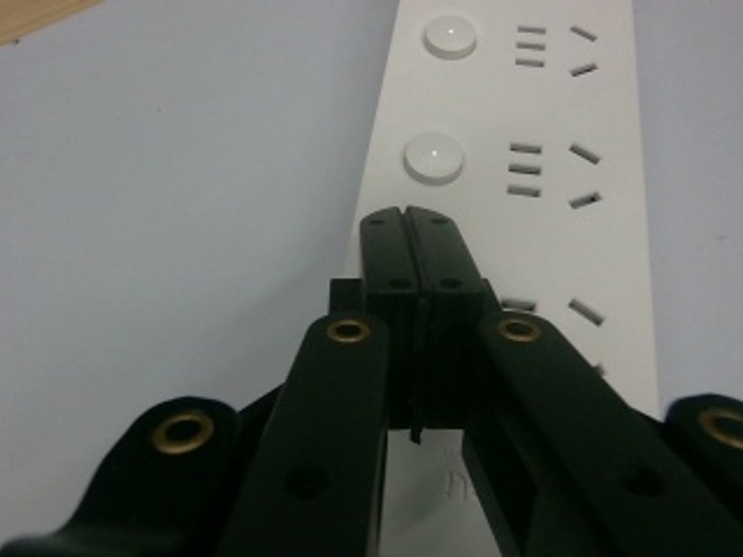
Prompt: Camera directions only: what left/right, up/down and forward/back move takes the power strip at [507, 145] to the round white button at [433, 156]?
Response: 1.9 cm left / 0.4 cm down / 0.2 cm back

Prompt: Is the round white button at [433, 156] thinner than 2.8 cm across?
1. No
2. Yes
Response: 2. Yes

